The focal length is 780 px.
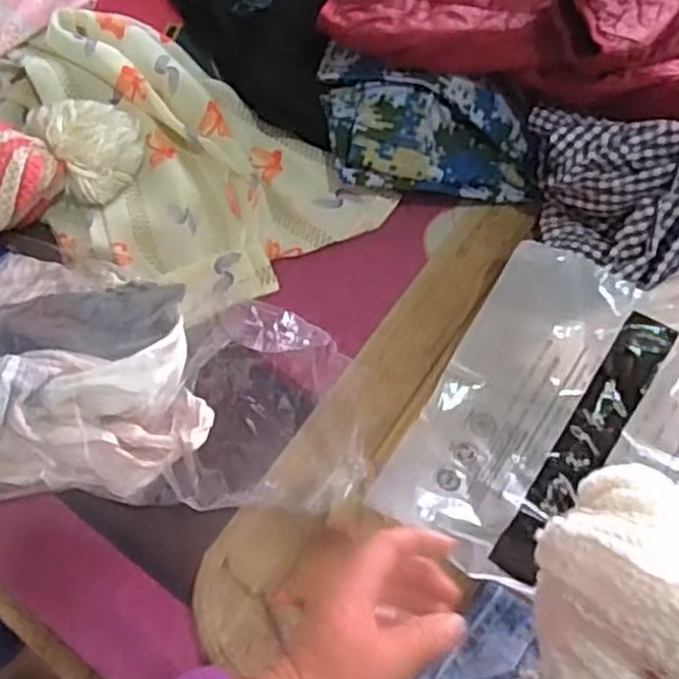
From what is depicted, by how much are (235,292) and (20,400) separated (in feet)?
0.769

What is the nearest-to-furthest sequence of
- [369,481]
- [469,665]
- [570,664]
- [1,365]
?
[570,664] → [1,365] → [469,665] → [369,481]

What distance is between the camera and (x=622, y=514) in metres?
0.430

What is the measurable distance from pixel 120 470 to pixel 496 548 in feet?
0.944

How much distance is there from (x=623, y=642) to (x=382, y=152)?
433 mm

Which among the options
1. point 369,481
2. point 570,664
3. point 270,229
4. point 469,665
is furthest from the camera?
point 270,229

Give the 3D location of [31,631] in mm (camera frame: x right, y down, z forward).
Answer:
(-229, 216, 577)

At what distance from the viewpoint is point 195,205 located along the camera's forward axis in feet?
2.321

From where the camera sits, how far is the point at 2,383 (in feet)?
1.705

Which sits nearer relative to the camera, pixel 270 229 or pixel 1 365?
pixel 1 365

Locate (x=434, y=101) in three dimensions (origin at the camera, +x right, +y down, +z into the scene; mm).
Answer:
(85, -217, 713)

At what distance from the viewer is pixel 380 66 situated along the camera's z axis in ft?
2.373

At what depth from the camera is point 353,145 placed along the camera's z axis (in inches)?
27.35

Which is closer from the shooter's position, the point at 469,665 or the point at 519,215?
the point at 469,665

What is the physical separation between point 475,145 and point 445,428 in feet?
0.872

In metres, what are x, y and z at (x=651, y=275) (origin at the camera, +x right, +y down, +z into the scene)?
(0.246, -0.054, 0.668)

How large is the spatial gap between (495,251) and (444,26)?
21.1 centimetres

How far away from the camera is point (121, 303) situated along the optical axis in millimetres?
548

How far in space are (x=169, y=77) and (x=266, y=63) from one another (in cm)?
9.7

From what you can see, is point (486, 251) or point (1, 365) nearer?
point (1, 365)

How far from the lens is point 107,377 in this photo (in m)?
0.529

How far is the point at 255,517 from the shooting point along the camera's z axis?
24.64 inches

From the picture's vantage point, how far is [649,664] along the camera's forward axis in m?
0.390
